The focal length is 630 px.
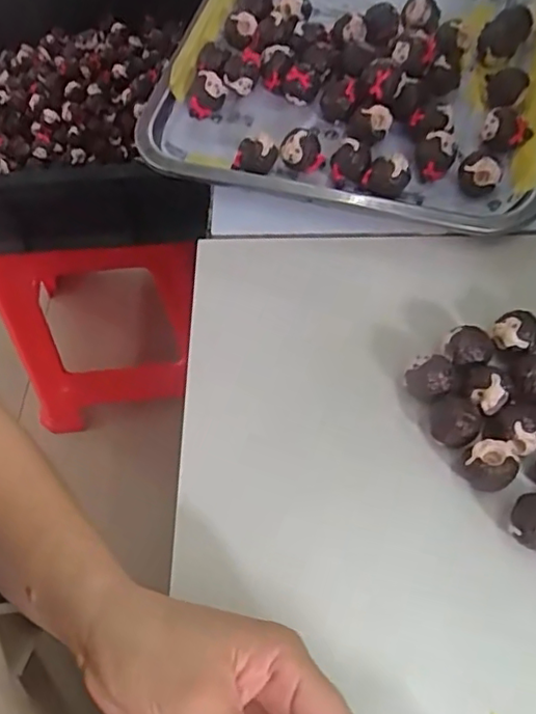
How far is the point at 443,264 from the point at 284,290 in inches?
3.83

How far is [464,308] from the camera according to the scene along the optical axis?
372 millimetres

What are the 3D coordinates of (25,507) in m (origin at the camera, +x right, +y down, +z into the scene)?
(-0.118, 0.074, 0.294)

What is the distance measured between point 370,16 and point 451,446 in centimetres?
34.4

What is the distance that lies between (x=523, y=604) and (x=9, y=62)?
89.0 centimetres

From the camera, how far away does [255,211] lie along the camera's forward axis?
408 millimetres

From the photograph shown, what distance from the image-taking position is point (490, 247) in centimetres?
40.4

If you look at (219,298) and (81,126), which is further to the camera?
(81,126)

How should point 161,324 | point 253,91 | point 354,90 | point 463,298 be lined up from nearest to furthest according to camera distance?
point 463,298, point 354,90, point 253,91, point 161,324

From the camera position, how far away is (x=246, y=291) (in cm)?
38.9

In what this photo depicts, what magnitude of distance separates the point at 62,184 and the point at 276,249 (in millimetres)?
396

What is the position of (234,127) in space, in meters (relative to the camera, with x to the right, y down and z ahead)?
(-0.024, -0.158, 0.443)

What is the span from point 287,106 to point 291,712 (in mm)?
390

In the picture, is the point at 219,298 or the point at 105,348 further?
the point at 105,348

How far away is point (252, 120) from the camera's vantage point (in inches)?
17.62

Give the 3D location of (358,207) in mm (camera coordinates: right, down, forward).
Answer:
(53, -89, 389)

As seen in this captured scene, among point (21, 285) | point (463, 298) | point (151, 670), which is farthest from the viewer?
point (21, 285)

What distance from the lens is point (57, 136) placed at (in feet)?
2.605

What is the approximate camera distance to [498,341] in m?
0.356

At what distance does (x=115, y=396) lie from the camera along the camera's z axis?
1.071 metres

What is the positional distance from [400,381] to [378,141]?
0.178m

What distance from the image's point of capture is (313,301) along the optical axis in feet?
1.263

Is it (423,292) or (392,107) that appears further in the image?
(392,107)
